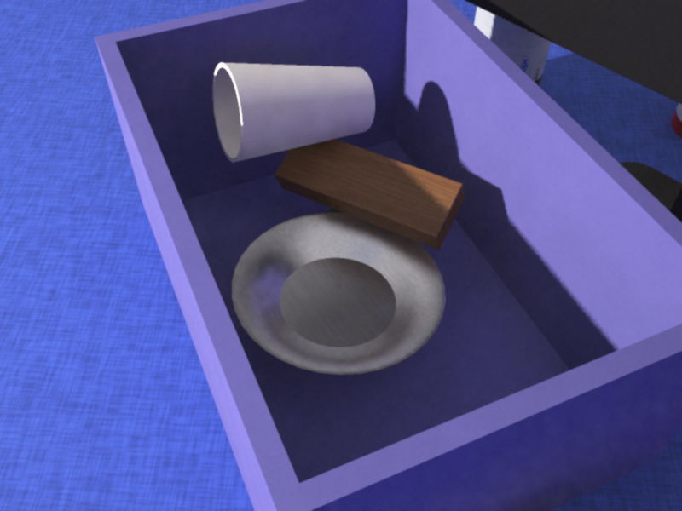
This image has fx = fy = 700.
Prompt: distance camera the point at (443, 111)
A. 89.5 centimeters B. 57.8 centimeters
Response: B.

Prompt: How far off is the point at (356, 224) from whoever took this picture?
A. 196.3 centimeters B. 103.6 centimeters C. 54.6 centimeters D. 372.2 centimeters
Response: C.

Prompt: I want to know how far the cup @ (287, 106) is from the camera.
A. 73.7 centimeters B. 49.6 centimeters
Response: B.

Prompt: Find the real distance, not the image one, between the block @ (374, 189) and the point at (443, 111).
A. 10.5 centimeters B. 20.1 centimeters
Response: A.

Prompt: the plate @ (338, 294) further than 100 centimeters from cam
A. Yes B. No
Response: B.

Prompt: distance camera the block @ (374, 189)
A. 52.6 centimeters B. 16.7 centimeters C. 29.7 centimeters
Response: A.

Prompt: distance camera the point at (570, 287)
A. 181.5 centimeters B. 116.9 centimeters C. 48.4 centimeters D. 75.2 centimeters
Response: C.

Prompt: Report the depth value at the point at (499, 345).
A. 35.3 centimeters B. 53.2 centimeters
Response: B.

